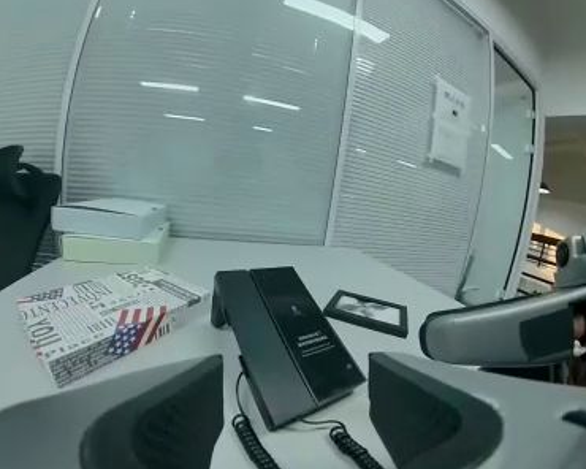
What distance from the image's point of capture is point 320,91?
90.0cm

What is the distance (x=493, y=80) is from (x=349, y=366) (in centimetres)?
204.0

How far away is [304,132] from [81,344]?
3.069 feet

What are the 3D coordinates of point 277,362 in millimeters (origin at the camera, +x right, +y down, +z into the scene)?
(-15, 126, 217)

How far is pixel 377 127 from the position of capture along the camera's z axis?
1.013m

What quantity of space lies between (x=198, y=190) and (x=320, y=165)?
1.612 ft

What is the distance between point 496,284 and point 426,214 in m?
1.220

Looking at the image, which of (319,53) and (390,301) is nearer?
(390,301)

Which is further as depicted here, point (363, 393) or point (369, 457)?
point (363, 393)

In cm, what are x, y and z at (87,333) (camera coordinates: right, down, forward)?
(-23.1, 11.0, 20.8)

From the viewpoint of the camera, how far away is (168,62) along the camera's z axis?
2.326 ft

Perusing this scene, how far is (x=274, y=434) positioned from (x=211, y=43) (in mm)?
1097

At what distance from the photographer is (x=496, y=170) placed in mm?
1360

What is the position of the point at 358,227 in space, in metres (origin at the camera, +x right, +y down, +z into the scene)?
(0.302, -0.034, 1.078)

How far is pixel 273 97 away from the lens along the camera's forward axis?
85.1 cm

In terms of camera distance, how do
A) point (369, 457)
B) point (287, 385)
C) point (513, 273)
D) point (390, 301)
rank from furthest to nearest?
point (513, 273) → point (390, 301) → point (287, 385) → point (369, 457)

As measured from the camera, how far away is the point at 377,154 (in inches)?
40.94

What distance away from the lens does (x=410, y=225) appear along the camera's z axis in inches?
46.24

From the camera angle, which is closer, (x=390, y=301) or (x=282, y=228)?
(x=390, y=301)

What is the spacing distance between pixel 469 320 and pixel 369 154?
1.039 m

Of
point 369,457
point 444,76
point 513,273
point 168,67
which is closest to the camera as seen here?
point 369,457

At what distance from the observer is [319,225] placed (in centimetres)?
101.4

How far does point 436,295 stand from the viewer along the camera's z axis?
1.881 feet
